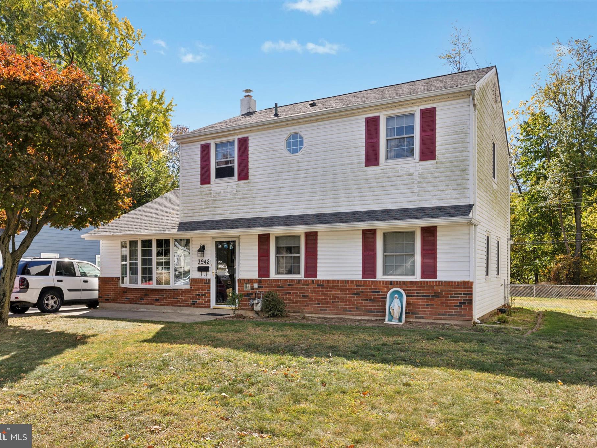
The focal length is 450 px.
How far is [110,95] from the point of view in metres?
23.9

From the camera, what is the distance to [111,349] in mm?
7969

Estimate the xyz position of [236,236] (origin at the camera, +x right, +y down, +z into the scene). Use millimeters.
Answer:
(-1958, 393, 14047)

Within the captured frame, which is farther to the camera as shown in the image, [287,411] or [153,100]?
[153,100]

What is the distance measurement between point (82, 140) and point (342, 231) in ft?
22.7

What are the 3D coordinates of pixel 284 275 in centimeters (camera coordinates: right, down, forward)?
(-41, 152, 1321)

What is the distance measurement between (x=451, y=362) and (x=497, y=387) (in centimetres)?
131

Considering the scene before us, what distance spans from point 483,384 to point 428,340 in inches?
118

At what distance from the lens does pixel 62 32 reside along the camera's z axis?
2282 centimetres

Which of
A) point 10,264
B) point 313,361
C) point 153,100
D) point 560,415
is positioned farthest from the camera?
point 153,100

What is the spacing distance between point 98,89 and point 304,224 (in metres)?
6.46

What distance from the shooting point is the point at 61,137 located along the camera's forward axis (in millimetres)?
9903

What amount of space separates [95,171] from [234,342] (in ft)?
18.9

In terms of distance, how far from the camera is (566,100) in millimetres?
29175

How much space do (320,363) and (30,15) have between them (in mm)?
24101

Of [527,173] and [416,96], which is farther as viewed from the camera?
[527,173]

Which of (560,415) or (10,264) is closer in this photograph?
(560,415)

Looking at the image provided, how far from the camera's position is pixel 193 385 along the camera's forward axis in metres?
5.71

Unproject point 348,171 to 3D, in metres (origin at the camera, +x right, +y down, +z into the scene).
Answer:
(1.39, -1.46, 12.51)

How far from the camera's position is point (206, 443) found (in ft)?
13.2

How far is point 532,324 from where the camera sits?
38.9ft

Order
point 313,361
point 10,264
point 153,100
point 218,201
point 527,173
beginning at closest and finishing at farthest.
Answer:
point 313,361
point 10,264
point 218,201
point 153,100
point 527,173

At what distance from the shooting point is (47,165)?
389 inches
